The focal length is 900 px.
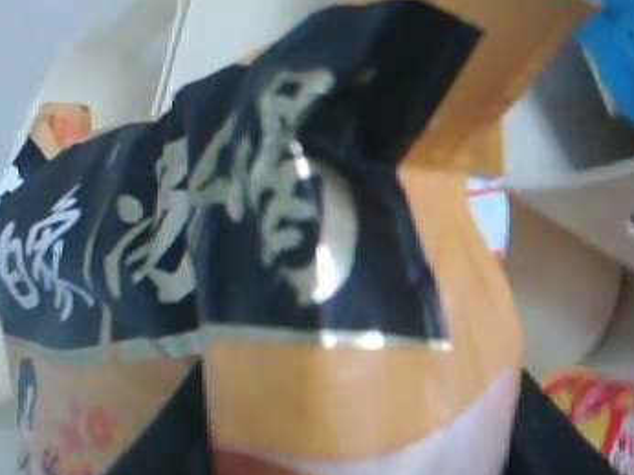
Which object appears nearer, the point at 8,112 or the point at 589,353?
the point at 589,353

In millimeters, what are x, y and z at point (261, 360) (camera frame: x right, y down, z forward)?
(-5, 10, 77)

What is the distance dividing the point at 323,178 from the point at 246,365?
17 mm

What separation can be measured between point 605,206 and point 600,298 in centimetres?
13.2

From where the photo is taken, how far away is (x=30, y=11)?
60.5 cm

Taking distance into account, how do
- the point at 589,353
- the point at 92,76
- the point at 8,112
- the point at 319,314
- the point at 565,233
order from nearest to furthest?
1. the point at 319,314
2. the point at 565,233
3. the point at 589,353
4. the point at 92,76
5. the point at 8,112

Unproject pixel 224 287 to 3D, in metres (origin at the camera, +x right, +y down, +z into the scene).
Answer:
(-0.008, 0.004, 0.081)

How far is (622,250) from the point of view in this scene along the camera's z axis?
0.276 m

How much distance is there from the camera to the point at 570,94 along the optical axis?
0.330 metres

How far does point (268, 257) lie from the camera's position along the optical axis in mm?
77

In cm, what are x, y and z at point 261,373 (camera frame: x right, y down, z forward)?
(-0.5, 1.1, 7.7)

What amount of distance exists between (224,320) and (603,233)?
20.8 cm

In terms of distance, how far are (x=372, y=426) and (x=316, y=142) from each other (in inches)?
0.95

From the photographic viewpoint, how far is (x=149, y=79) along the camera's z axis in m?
0.613

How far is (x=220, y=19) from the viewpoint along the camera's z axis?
0.492 m

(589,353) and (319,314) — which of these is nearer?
(319,314)

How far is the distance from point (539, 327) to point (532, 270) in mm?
28

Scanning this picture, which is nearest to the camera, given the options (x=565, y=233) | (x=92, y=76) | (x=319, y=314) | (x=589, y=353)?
(x=319, y=314)

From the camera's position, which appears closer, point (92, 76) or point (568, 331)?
point (568, 331)

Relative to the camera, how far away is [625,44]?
0.890 ft

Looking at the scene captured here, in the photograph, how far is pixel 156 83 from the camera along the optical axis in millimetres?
616

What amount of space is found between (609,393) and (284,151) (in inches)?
10.39

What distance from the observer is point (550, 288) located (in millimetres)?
343
